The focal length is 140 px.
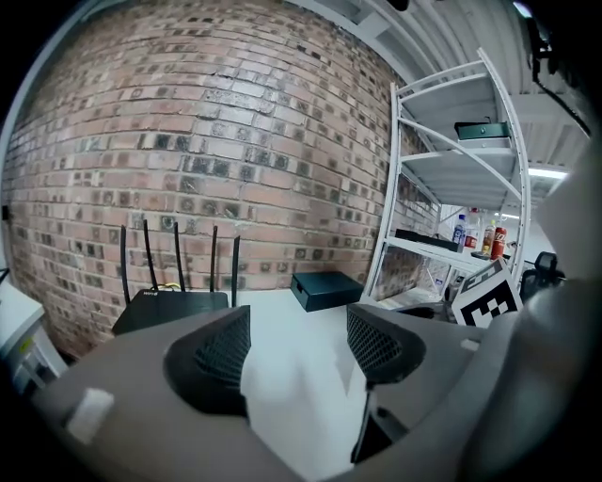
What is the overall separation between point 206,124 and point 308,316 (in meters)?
0.659

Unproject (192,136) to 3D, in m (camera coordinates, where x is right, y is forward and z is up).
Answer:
(-0.317, 0.305, 0.299)

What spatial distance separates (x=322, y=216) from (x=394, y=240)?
37.6 cm

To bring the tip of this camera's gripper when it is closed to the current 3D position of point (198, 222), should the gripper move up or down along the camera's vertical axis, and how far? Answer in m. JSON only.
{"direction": "up", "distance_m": 0.100}

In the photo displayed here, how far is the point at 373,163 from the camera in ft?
1.985

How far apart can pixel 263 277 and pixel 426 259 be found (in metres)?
1.563

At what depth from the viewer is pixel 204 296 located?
31.7 centimetres

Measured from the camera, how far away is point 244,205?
417 mm

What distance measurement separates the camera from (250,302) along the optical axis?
1.336ft

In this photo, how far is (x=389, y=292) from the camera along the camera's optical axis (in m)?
0.914

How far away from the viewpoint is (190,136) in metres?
0.302

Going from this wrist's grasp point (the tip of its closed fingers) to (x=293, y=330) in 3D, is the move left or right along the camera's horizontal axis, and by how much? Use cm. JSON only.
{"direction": "left", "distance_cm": 2.4}

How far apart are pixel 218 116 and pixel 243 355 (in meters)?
0.556

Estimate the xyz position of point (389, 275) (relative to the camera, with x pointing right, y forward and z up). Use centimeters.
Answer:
(60.9, 85.4, -25.3)

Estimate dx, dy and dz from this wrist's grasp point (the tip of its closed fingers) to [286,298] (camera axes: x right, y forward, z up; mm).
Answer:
(-55, 359, -158)

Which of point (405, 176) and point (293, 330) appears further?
point (405, 176)

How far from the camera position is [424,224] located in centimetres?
98.8

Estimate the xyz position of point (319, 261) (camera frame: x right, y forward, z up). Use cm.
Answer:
(8.0, 57.7, -9.5)

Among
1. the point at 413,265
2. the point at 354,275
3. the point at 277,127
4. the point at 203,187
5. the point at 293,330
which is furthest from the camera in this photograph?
the point at 413,265

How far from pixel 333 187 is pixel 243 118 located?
1.326ft

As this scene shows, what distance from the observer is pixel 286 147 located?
0.429 meters

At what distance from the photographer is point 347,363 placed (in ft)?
0.788

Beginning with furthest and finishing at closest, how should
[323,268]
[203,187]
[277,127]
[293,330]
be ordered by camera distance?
[323,268] > [277,127] > [203,187] > [293,330]

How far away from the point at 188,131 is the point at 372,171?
756mm

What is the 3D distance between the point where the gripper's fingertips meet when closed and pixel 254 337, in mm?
270

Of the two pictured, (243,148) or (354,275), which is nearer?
(243,148)

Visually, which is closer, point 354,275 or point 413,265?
point 354,275
